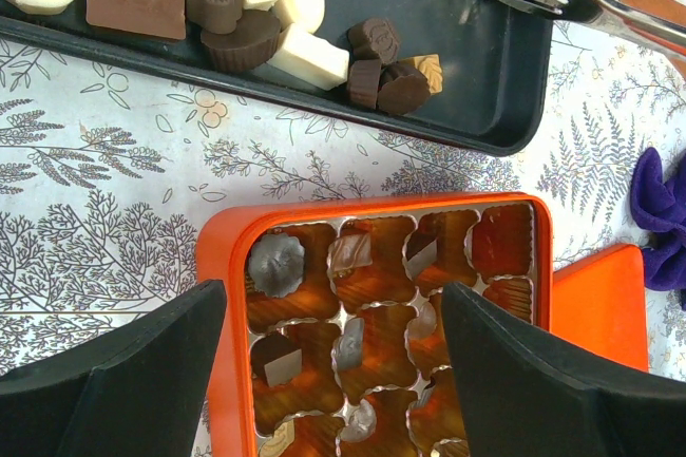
If a marble started at the black tray at (488, 40) and rolled straight toward the right edge of the photo, would it cross the photo's centre line?
Answer: no
If the photo were rotated 180 degrees, which side would the black tray at (488, 40) end up on, right or left?
Answer: left
